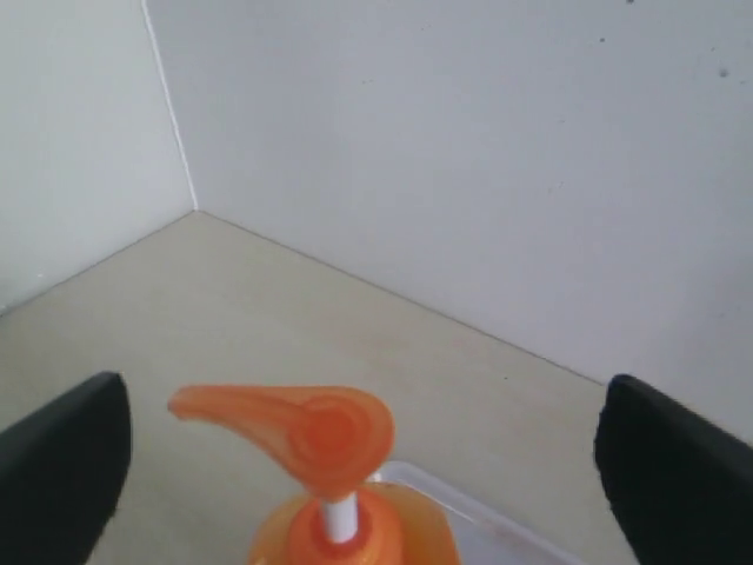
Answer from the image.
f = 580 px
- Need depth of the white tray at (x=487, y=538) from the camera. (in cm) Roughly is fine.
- 40 cm
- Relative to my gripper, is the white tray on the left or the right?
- right
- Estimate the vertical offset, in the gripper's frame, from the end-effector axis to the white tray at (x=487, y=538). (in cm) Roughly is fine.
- down 25 cm
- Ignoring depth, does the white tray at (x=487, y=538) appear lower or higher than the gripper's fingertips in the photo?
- lower
